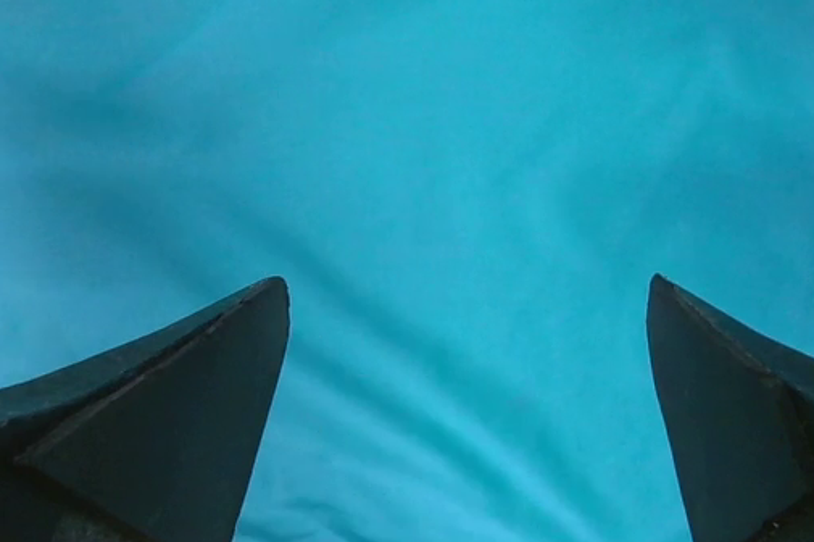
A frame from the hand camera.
Is the separation between the teal-blue cloth @ (471,91) and the tool tip below 30 cm? Write 1 for yes and 0 for no. 1
